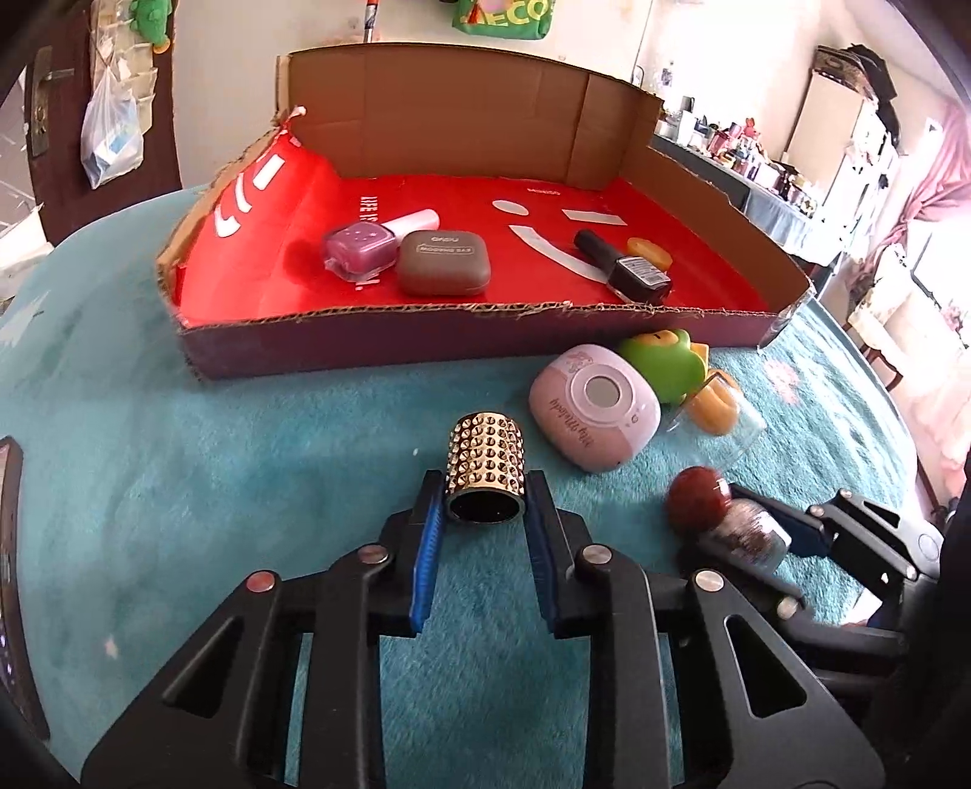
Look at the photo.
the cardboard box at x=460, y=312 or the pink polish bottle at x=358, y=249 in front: the cardboard box
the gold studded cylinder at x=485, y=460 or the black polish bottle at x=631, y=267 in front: the gold studded cylinder
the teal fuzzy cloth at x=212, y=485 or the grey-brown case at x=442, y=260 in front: the teal fuzzy cloth
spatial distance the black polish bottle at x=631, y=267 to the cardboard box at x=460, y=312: 5.6 inches
